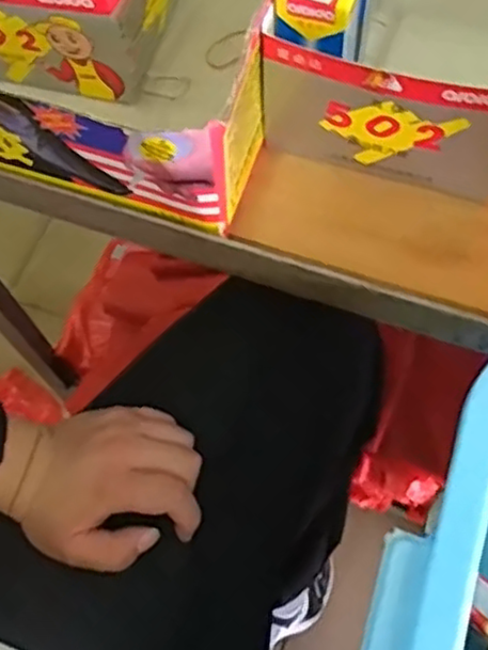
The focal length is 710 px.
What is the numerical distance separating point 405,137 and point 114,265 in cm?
62.3

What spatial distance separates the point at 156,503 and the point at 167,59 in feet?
0.940

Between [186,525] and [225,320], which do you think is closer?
[186,525]

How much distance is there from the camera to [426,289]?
1.267ft

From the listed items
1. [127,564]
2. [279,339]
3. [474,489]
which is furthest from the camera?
[279,339]

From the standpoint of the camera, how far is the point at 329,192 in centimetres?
40.4

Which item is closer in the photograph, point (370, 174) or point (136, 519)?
point (370, 174)

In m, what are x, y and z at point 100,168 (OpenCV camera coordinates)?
(-0.076, -0.084, 0.364)

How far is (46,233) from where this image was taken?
122.3 centimetres

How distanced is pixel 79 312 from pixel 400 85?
68.1 centimetres

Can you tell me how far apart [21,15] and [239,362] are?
1.019 ft

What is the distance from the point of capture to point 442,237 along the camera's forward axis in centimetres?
39.8

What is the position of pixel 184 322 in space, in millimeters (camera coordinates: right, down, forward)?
(-51, -4, 599)

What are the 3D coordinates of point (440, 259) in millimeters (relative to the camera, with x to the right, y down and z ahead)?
(109, -37, 393)

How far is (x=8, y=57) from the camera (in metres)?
0.429

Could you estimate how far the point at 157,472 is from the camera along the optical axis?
0.441m

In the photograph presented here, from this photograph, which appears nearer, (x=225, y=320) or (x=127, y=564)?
(x=127, y=564)

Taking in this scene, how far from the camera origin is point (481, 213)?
0.406 metres

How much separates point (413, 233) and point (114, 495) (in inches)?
9.25

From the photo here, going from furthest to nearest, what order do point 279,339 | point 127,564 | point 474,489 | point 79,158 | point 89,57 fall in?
point 279,339, point 127,564, point 89,57, point 79,158, point 474,489

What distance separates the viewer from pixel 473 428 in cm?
33.0

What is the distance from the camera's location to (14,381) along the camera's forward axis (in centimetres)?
110.0

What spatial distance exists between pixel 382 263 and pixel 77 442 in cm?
22.9
